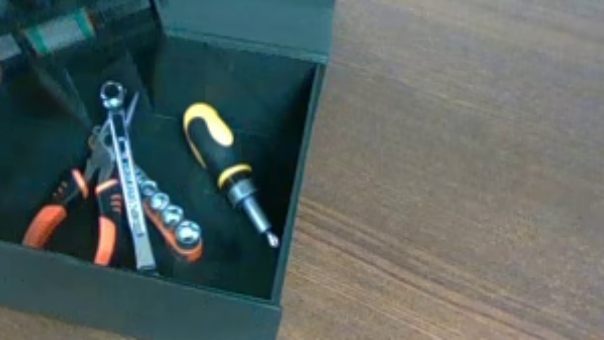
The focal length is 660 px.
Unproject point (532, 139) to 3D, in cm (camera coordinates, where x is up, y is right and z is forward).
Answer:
(2.3, 17.0, 53.1)

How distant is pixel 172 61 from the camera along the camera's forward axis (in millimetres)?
445

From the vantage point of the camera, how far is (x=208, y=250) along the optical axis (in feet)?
1.382

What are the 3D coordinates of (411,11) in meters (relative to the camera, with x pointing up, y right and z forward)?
(0.144, 0.096, 0.615)

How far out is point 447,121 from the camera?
20.93 inches

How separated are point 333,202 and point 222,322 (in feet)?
0.492

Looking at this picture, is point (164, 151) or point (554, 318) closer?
point (554, 318)

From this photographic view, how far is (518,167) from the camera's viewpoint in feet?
1.676

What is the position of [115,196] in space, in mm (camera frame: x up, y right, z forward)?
(-17, -119, 405)

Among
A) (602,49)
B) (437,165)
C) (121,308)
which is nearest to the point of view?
(121,308)

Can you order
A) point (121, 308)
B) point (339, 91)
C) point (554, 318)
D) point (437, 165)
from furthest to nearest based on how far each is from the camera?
1. point (339, 91)
2. point (437, 165)
3. point (554, 318)
4. point (121, 308)

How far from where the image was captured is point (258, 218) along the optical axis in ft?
1.384

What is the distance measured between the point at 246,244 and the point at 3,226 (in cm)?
16.2

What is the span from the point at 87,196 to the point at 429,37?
33.7 centimetres

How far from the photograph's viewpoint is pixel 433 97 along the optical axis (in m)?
0.546

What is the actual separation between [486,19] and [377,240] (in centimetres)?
27.5

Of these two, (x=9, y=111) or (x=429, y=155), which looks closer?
(x=9, y=111)

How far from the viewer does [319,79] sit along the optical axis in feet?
1.402

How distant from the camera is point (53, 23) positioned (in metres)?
0.287

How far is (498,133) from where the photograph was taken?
0.529m

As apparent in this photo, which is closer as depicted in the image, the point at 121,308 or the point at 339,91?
the point at 121,308

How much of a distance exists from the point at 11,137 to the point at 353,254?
0.242m

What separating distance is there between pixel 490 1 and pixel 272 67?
0.291 metres
